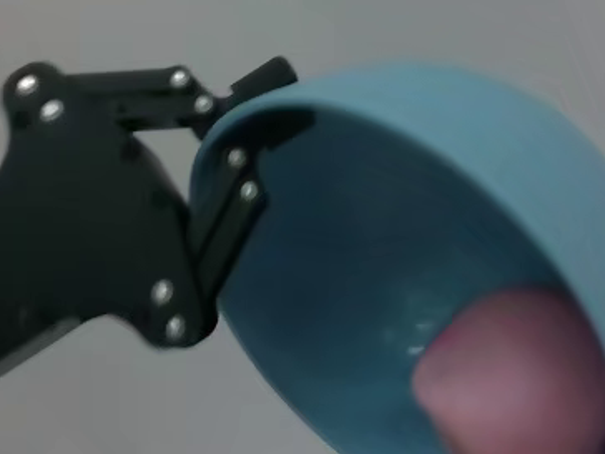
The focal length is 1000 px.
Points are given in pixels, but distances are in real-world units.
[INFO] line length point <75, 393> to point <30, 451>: 8.6 cm
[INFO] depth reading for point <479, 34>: 55.1 cm
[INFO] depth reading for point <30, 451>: 86.2 cm
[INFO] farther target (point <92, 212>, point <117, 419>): Point <117, 419>
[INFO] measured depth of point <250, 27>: 60.5 cm
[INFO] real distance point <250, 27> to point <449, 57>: 12.5 cm
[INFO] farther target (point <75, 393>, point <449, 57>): Point <75, 393>
